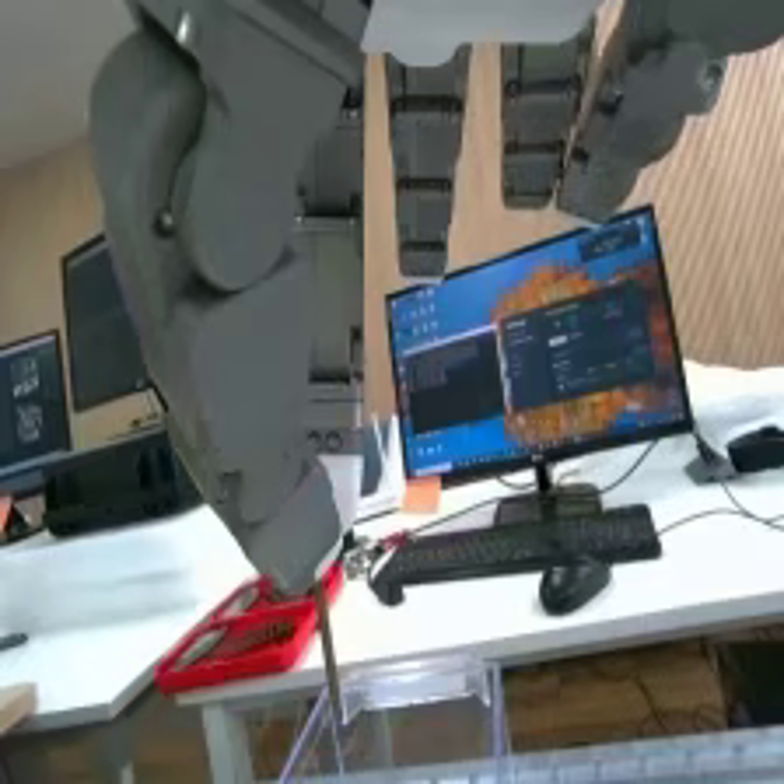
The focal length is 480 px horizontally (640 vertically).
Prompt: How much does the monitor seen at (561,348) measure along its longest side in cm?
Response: 52.2 centimeters.

